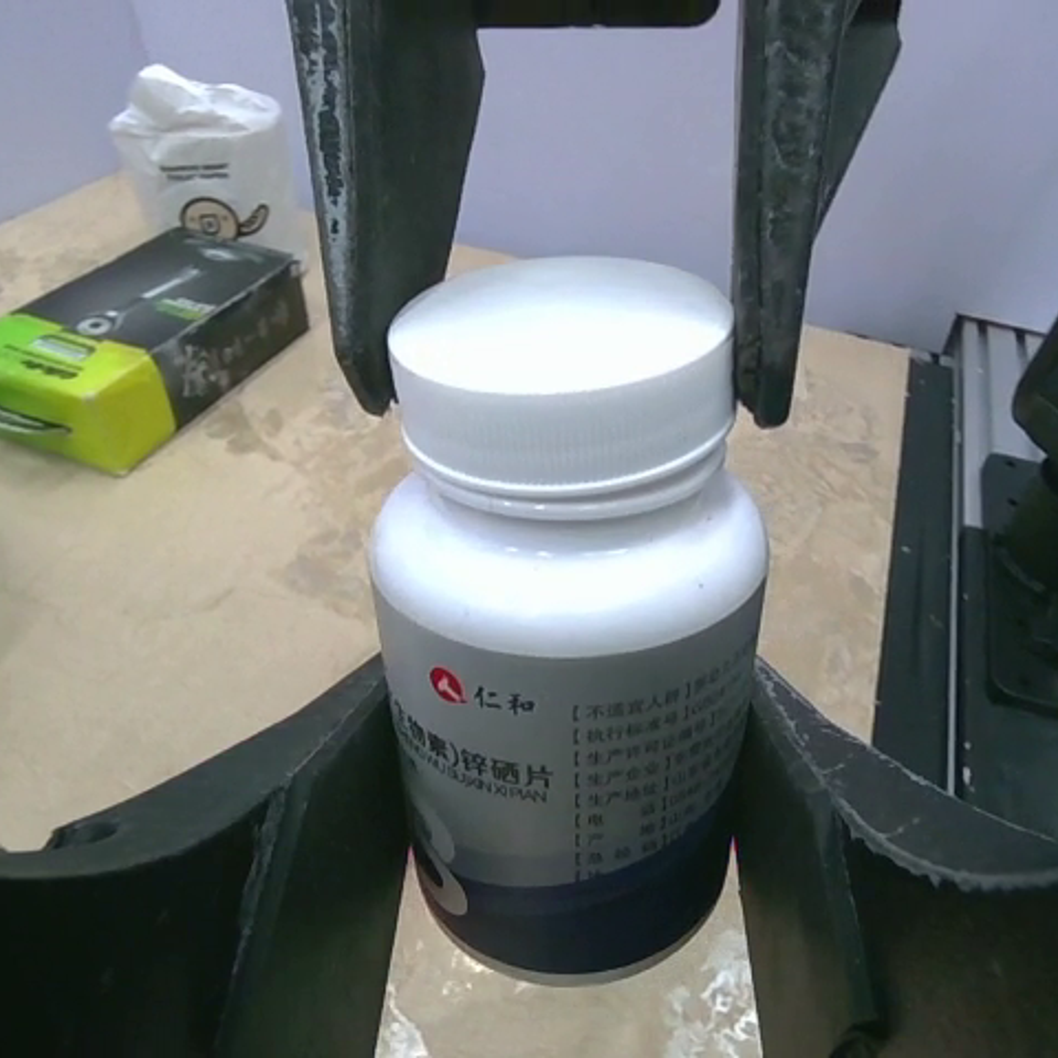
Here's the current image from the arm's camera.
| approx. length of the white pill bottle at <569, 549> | 10 centimetres |
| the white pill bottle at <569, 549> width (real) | 5 centimetres |
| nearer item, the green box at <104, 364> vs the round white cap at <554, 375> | the round white cap |
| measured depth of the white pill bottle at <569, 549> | 9 centimetres |
